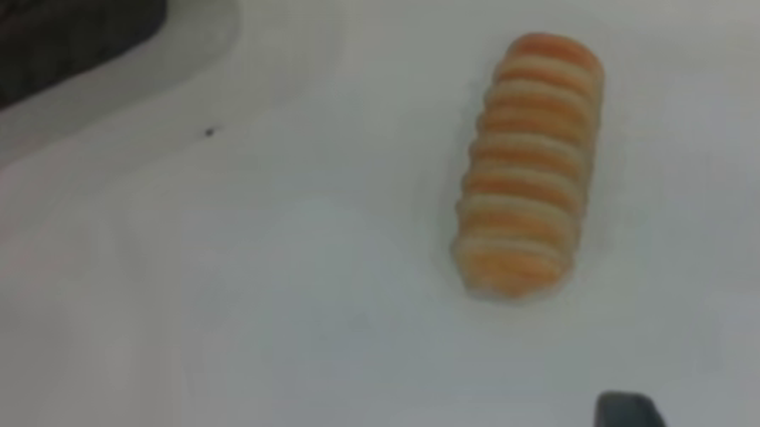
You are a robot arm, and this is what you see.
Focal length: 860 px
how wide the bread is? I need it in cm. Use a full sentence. The width of the bread is 6.2 cm.
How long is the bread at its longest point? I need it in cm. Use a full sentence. Physically, the bread is about 14.2 cm in length.
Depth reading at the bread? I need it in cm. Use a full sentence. The range from the camera to the bread is 42.4 cm.
